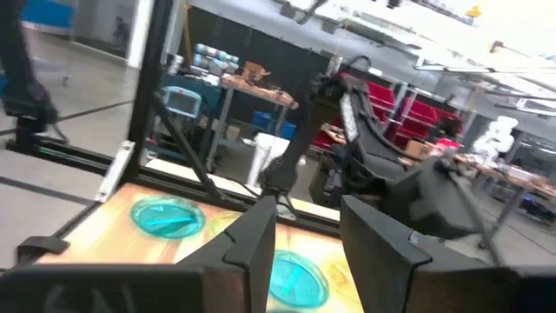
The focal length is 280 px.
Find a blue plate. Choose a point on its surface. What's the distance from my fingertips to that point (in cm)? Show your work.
Where the fingertips would meet: pixel (306, 206), depth ≈ 10.9 cm
Blue plate: pixel (167, 216), depth ≈ 60.9 cm
Ahead = object depth - fingertip depth = 60.9 - 10.9 = 50.0 cm
Right of the fingertips ≈ -25.3 cm
Down from the fingertips ≈ 10.8 cm
Straight-line distance = √(ahead² + right² + down²) = √(50.0² + (-25.3)² + 10.8²) = 57.1 cm
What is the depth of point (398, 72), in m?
4.955
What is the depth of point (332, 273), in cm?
62.7
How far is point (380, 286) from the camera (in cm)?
7.3
